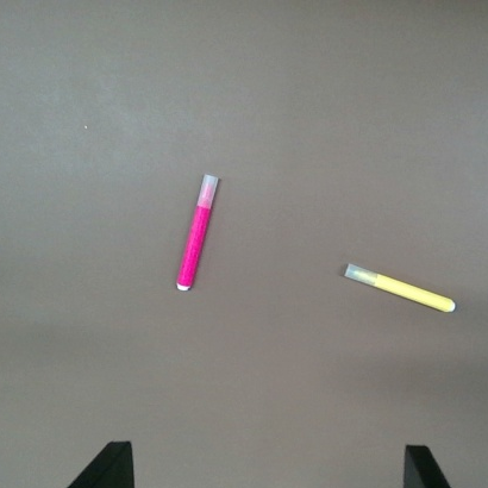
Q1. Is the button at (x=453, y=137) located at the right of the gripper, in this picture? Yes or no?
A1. I can't spot any button.

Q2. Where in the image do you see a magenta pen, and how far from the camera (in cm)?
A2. (x=195, y=232), 51.3 centimetres

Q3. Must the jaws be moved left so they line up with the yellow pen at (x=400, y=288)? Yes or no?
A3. No

